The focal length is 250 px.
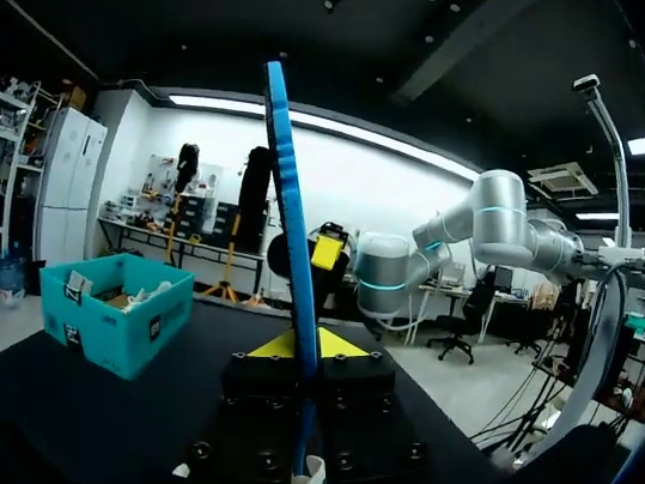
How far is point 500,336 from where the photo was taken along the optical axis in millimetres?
3524

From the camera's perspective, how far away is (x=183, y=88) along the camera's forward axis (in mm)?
2513

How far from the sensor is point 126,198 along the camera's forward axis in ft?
8.843

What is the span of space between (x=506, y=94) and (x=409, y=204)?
2158mm

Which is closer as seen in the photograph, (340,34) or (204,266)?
(340,34)

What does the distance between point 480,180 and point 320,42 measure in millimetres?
2890

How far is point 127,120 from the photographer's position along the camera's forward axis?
233.8 cm

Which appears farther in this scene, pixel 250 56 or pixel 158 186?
pixel 158 186

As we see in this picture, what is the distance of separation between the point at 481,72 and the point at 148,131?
452.1 centimetres

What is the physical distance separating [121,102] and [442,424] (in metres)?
4.132

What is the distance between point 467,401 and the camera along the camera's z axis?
156.8cm

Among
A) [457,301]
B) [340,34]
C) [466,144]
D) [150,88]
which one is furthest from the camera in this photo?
[457,301]

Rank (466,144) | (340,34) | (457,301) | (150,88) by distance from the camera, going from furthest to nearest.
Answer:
(457,301) > (466,144) > (150,88) > (340,34)

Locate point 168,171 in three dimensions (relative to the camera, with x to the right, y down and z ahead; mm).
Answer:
(-2133, -957, 2934)

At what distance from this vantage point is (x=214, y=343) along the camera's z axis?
2.044ft

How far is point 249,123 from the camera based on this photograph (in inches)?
123.04

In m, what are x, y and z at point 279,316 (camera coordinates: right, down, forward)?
(-0.172, 0.303, 0.981)

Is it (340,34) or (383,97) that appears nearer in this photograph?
(340,34)

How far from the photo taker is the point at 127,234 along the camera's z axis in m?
2.912

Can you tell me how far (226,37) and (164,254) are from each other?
3045mm

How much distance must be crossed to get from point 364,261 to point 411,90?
2.870 meters

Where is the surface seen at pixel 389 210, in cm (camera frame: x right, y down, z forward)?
(94.5, -44.1, 345.6)

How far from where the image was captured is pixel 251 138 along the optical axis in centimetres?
313.4
